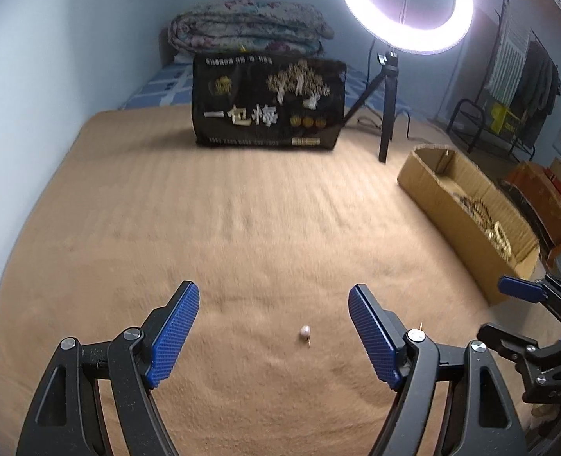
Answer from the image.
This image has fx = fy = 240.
Report the depth value at the spot at 201,300. Use cm.
20.1 cm
I'd like the distance from the camera to the spot at 181,158. Use cm.
32.8 cm
Determine the distance from the spot at 276,90 to the spot at 186,275. Use cm.
28.6 cm
Tell me: the spot at 413,78 or the spot at 276,90, which is nearer the camera?
the spot at 276,90
If I'm looking through this camera, how far away is the spot at 256,333? Use cm.
19.0 cm
Which has the larger depth value, the spot at 202,49 or the spot at 186,275?
the spot at 202,49
